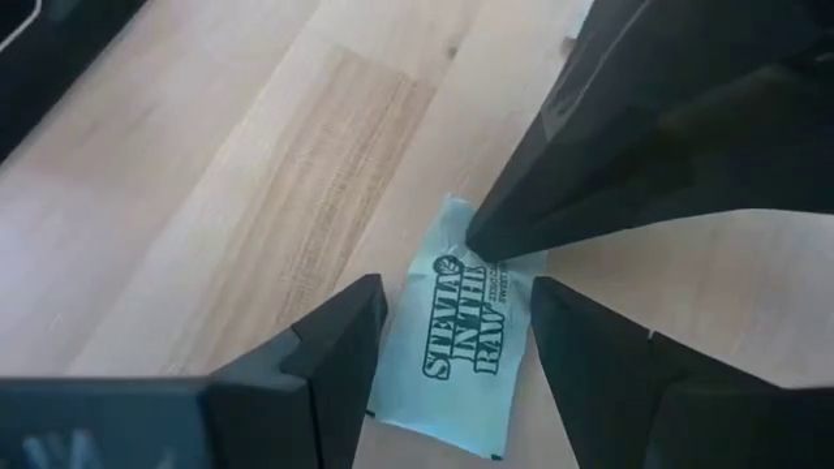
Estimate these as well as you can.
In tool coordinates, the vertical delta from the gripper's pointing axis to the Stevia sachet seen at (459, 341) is 0.8 cm down.
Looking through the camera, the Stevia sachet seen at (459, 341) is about 10.6 cm away.
